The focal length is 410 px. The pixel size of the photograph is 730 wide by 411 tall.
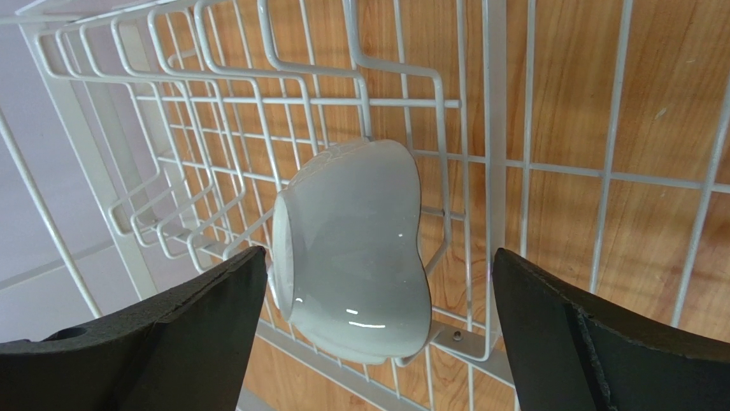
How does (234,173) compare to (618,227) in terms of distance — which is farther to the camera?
(234,173)

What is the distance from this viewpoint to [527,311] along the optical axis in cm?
11.4

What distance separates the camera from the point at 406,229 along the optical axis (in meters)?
0.14

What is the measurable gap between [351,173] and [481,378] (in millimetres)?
205

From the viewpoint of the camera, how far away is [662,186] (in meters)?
0.16

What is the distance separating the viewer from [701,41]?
0.14m

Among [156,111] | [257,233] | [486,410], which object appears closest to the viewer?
[486,410]

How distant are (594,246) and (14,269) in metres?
0.45

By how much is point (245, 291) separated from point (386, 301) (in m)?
0.05

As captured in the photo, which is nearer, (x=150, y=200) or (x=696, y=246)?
(x=696, y=246)

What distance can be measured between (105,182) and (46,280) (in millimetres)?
148

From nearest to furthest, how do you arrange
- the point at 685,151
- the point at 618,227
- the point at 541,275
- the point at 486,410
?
the point at 541,275 < the point at 685,151 < the point at 618,227 < the point at 486,410

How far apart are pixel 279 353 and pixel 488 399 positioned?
0.932 feet

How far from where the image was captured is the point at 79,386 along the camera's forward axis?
0.06 m

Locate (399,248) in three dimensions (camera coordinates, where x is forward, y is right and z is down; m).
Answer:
(0.137, 0.011, 0.014)

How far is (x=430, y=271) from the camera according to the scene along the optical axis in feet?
0.87

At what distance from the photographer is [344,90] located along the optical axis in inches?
10.06

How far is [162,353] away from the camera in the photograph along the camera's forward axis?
0.08m

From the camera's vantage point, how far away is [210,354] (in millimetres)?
102

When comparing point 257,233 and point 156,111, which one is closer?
point 156,111

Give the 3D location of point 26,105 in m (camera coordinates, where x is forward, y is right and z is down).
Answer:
(0.336, -0.268, -0.079)

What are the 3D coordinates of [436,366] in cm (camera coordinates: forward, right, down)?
(30.6, 5.4, 12.1)

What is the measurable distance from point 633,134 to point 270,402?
58.0cm
